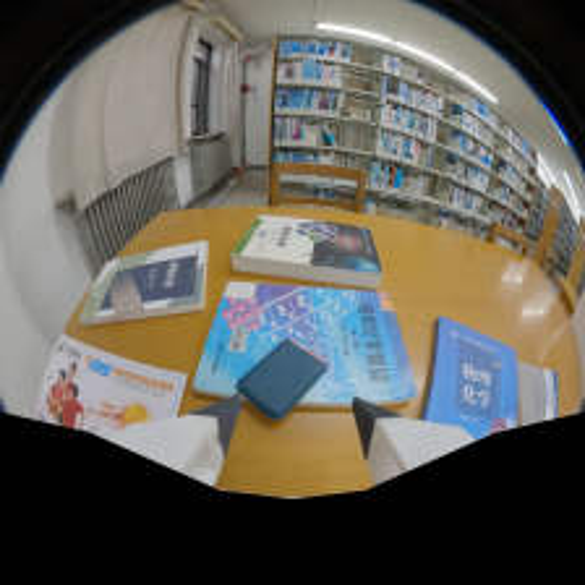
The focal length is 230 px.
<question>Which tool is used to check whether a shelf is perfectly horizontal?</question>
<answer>A spirit level</answer>
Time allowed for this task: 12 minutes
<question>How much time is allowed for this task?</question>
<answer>The time allowed for this task is 12 minutes.</answer>
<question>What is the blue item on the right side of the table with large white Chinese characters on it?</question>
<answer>It is a book with a blue cover.</answer>
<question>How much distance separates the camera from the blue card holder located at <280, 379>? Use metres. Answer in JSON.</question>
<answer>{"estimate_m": 0.232}</answer>
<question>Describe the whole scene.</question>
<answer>A gripper faces a wooden table with several books and a small dark blue object on it. Behind the table are wooden chairs and tall shelves full of books, and a curtained window is on the left. It looks like a library.</answer>
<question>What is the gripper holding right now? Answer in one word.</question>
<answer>Nothing</answer>
